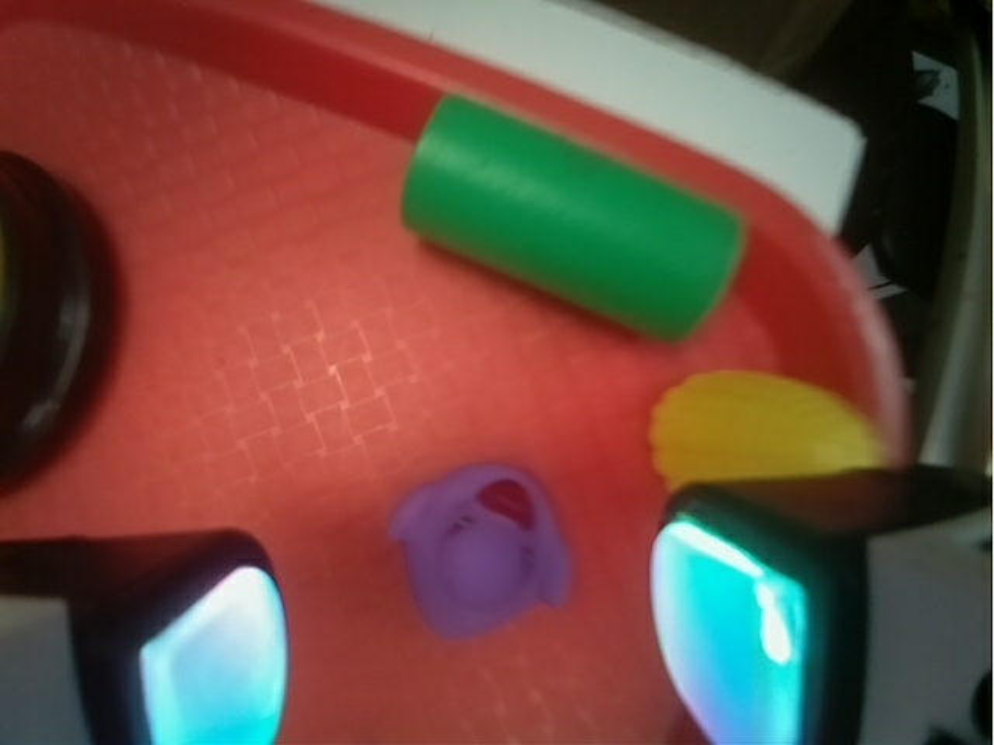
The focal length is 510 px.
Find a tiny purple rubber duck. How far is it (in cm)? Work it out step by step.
Position in the image: (488, 557)
Endpoints: (409, 575), (553, 520)
Span in pixels = √((553 - 409)² + (575 - 520)²) = 154 px
Physical span ≈ 2.9 cm
Distance from the camera = focal length · physical span / span in pixels = 510 · 2.9 / 154 = 9.6 cm
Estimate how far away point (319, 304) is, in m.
0.12
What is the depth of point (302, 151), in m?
0.12
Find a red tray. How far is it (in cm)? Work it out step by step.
Position in the image: (312, 363)
Endpoints: (111, 370), (898, 370)
Span in pixels = 898 - 111 = 787 px
Physical span ≈ 17.1 cm
Distance from the camera = focal length · physical span / span in pixels = 510 · 17.1 / 787 = 11.1 cm
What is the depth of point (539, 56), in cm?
12.6
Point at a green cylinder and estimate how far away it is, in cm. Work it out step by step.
Position in the image: (533, 205)
Endpoints: (413, 153), (725, 288)
Span in pixels = √((725 - 413)² + (288 - 153)²) = 340 px
Physical span ≈ 6.2 cm
Distance from the camera = focal length · physical span / span in pixels = 510 · 6.2 / 340 = 9.3 cm
